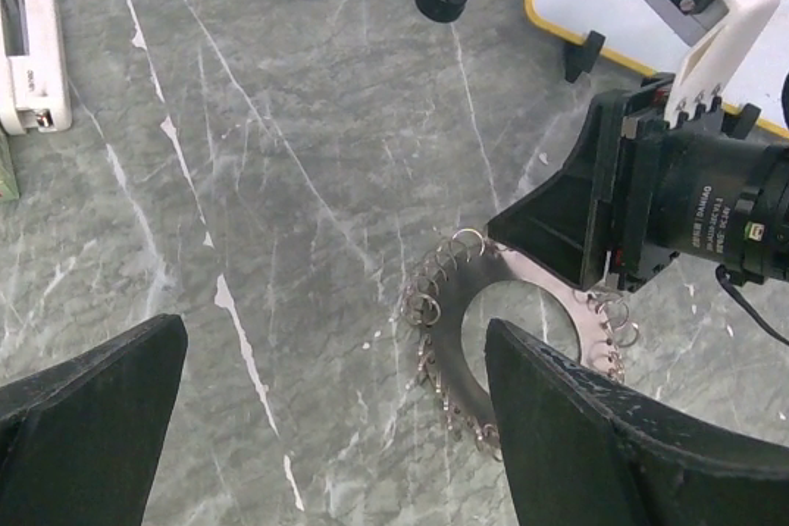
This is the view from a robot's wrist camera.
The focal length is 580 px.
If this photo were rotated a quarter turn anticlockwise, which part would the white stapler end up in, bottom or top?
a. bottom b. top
a. bottom
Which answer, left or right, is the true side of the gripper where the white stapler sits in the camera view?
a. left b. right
a. left
